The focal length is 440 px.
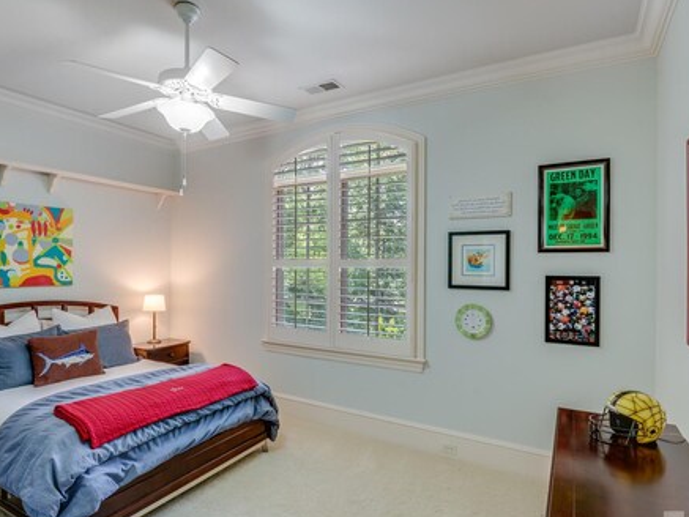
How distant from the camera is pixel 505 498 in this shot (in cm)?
270

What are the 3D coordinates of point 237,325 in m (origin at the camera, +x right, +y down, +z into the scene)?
(-1.07, 0.67, 4.31)

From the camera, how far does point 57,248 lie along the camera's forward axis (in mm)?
3801

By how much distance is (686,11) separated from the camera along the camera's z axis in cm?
197

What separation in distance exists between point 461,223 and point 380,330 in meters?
1.05

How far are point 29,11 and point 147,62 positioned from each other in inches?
27.4

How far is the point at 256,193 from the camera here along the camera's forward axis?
4.22 m

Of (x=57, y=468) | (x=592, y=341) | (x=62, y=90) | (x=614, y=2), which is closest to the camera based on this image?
(x=57, y=468)

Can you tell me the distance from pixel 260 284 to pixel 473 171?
2.15 metres

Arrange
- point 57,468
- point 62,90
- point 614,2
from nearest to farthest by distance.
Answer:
point 57,468 → point 614,2 → point 62,90

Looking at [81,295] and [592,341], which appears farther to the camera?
[81,295]

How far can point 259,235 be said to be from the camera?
4.19m

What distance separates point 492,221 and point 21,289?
12.5 ft

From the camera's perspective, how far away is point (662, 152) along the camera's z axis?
8.29 ft

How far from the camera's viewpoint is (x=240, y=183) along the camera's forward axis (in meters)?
4.32

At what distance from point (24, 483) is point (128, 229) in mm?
2868

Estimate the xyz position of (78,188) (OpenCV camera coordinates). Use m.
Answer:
(-2.48, -0.65, 3.98)

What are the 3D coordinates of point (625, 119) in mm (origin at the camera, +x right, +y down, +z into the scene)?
(1693, -842, 2791)

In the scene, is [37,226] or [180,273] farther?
[180,273]

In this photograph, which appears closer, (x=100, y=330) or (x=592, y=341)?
(x=592, y=341)

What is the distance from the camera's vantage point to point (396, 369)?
3494 mm

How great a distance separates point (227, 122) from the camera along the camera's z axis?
4.19 metres

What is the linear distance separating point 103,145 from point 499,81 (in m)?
3.52
